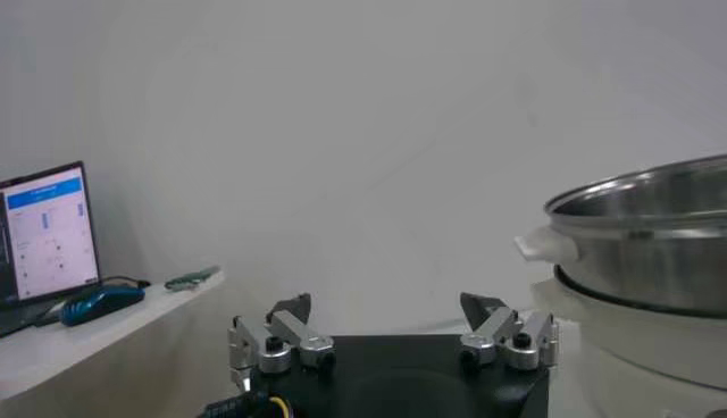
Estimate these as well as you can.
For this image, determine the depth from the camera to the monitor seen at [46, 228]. about 72.8 cm
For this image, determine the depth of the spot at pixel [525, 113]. about 64.5 cm
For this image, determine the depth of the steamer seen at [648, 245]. about 27.6 cm
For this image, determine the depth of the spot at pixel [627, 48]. about 60.7 cm
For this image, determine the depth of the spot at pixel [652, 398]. about 30.2 cm
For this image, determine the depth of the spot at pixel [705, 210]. about 44.1 cm
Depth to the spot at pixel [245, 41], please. about 71.9 cm
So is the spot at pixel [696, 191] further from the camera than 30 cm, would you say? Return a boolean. true
